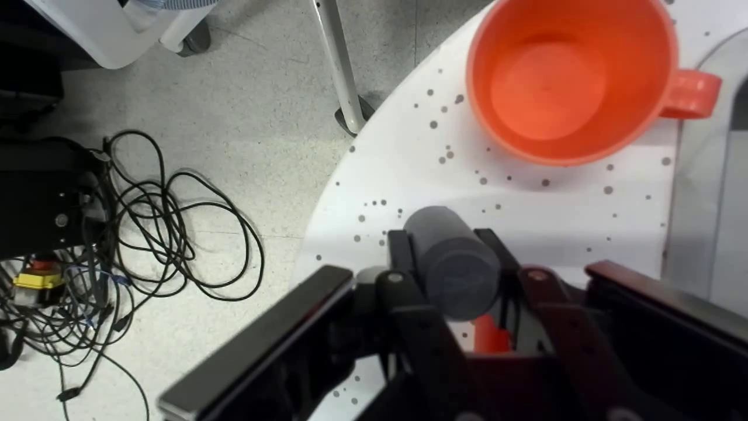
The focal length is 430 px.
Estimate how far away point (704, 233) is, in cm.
16.0
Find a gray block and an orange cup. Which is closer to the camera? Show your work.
Gray block: pixel (461, 275), depth: about 13.2 cm
Orange cup: pixel (555, 82), depth: about 16.4 cm
Comparison: 13.2 < 16.4
Closer: gray block
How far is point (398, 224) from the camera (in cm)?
19.2
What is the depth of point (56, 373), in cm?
105.4
